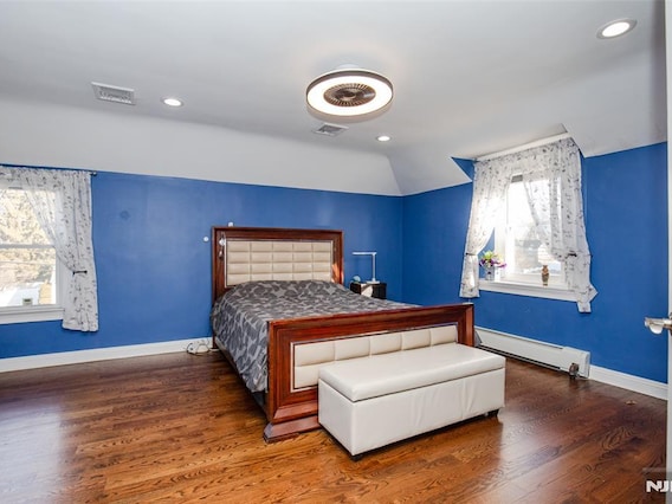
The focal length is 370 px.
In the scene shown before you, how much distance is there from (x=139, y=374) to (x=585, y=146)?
475 centimetres

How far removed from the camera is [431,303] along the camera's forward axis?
5385 mm

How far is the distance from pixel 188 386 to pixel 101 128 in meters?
2.63

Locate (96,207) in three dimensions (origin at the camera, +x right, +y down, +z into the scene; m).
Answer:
(-2.61, -0.49, 4.05)

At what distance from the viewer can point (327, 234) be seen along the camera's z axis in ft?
17.2

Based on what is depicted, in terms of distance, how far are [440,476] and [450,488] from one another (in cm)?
10

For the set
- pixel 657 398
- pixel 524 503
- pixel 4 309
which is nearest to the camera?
pixel 524 503

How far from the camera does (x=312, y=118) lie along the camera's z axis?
11.9ft

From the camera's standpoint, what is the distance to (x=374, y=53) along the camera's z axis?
93.9 inches

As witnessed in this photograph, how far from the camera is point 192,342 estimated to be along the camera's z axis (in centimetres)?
446

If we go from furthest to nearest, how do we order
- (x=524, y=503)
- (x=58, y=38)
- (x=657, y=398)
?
(x=657, y=398) > (x=58, y=38) > (x=524, y=503)

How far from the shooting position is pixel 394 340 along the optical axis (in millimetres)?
2816

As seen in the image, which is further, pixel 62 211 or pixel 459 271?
pixel 459 271

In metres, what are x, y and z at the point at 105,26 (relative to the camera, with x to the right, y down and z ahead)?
(-1.32, -1.29, 2.12)

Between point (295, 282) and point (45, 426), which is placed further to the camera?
point (295, 282)

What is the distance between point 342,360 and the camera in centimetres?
262

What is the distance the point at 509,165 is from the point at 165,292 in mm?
4250

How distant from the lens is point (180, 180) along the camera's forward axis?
442cm

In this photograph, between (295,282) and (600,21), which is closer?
(600,21)

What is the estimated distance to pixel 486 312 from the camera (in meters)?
4.56

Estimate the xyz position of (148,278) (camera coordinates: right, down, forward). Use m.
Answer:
(-2.16, 0.31, 4.28)

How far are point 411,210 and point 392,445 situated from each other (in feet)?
13.3

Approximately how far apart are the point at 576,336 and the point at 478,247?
142 cm
